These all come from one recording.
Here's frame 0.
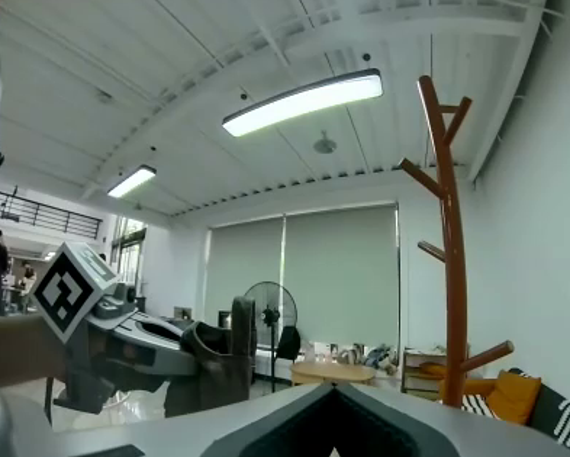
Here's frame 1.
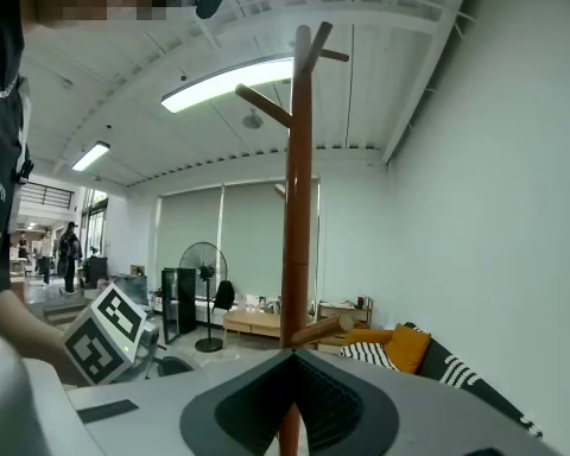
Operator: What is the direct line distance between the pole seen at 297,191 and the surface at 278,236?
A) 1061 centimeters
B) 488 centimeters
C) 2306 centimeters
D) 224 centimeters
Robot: D)
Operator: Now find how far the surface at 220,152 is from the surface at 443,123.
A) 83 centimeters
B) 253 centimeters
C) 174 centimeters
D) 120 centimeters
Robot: B)
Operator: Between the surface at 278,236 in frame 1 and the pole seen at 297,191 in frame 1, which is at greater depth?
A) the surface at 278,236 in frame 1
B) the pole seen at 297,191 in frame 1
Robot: A)
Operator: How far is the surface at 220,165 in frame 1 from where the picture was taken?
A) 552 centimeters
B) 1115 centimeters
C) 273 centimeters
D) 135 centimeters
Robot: C)
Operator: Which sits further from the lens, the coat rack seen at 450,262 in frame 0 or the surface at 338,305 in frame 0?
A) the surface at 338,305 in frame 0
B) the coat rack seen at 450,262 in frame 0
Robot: A)
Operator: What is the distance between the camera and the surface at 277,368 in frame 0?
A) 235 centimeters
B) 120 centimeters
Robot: A)
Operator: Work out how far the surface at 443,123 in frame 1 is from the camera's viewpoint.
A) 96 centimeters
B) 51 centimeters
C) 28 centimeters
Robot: A)
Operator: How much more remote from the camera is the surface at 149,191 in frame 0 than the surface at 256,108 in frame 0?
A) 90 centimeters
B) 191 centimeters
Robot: B)
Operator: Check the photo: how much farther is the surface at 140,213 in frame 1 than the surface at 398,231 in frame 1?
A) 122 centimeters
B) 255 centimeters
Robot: A)
